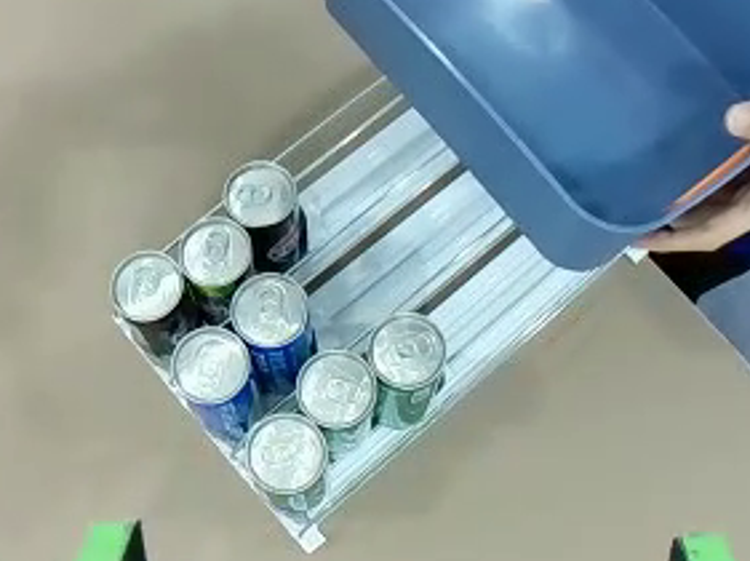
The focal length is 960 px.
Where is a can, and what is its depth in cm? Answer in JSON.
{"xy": [407, 351], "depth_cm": 61.9}
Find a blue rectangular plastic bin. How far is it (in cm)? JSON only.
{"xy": [567, 25], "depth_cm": 61.5}
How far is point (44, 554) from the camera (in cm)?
70.2
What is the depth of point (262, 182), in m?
0.674
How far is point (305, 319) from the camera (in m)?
0.626
